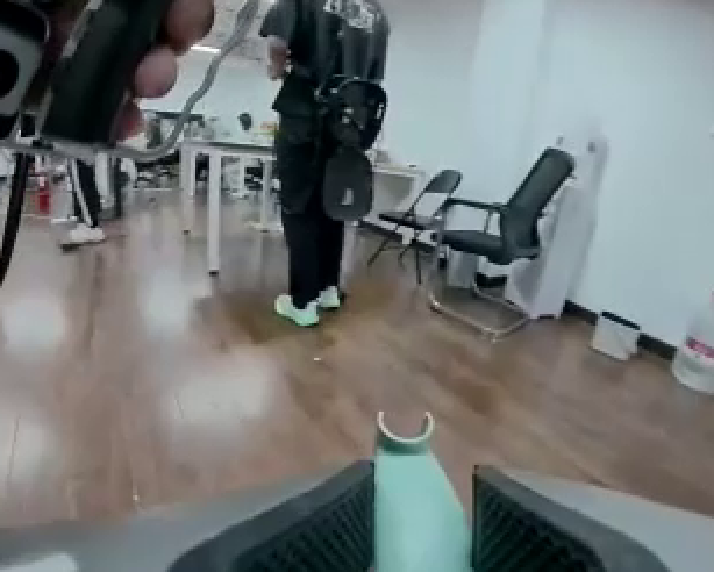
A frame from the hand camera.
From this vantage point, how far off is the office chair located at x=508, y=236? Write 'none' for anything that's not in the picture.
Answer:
Around 1.55 m
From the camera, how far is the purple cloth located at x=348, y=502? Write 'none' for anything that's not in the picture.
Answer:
none
